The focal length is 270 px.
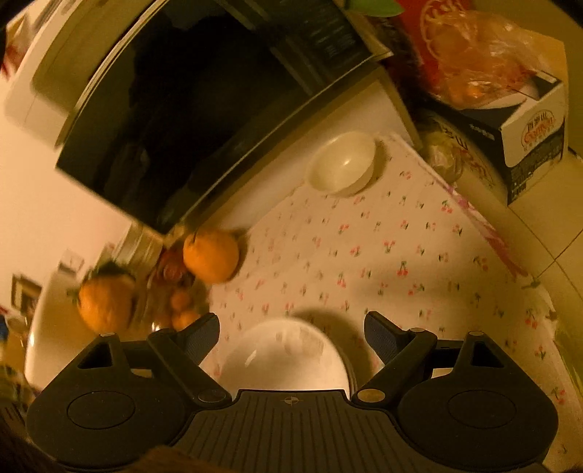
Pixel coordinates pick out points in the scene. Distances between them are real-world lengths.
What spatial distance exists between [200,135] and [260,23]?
0.167 m

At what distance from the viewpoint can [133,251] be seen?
1.375 feet

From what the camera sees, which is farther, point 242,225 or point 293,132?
point 242,225

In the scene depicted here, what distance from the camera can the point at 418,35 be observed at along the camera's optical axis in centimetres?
35.1

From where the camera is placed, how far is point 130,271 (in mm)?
417

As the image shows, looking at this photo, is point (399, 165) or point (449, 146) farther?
point (449, 146)

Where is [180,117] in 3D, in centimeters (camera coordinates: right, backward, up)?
(-14.4, -29.8, 17.2)

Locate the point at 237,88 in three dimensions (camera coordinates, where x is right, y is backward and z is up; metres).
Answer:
(-0.069, -0.289, 0.202)

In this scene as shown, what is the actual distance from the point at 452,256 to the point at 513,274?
0.231 ft

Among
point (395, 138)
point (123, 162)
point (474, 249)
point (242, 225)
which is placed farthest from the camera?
point (242, 225)

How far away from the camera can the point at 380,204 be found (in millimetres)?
338

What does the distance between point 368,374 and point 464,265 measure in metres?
0.146

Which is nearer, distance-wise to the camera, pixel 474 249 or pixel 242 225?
pixel 474 249

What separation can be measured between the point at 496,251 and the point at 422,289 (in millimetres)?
88

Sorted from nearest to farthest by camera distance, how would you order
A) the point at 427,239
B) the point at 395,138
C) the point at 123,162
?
the point at 427,239
the point at 123,162
the point at 395,138

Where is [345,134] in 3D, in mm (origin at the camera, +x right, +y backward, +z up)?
(78, -376, 175)

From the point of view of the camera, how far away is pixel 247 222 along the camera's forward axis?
0.500 m

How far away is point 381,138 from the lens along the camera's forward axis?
1.243 feet

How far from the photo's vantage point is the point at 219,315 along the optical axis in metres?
0.432

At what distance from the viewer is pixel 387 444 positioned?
4.0 cm

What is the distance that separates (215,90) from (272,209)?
241 millimetres

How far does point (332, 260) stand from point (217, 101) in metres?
0.253

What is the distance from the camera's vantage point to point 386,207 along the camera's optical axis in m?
0.329
